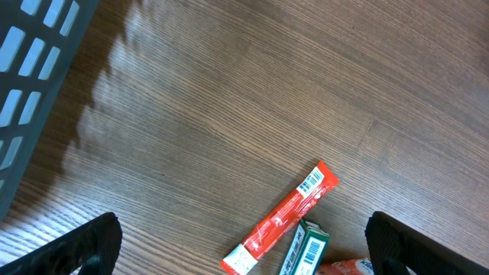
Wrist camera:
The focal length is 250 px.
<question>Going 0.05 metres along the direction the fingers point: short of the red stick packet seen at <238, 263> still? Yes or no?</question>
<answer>yes</answer>
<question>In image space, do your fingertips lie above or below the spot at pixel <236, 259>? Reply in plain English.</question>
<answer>In the image, the fingertips are above the spot at pixel <236, 259>.</answer>
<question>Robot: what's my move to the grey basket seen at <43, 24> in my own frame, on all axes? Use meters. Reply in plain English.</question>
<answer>Expressed in the hand's own frame, the displacement to the grey basket seen at <43, 24> is 0.128 metres to the left, 0.069 metres up and 0.101 metres forward.</answer>
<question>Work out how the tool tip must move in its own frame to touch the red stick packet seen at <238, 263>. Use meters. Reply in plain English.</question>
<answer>In the end effector's frame, the offset from the fingertips to the red stick packet seen at <238, 263> is 0.006 metres to the left, 0.161 metres down and 0.105 metres forward.</answer>
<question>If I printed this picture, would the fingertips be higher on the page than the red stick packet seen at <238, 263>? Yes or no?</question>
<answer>Yes.</answer>
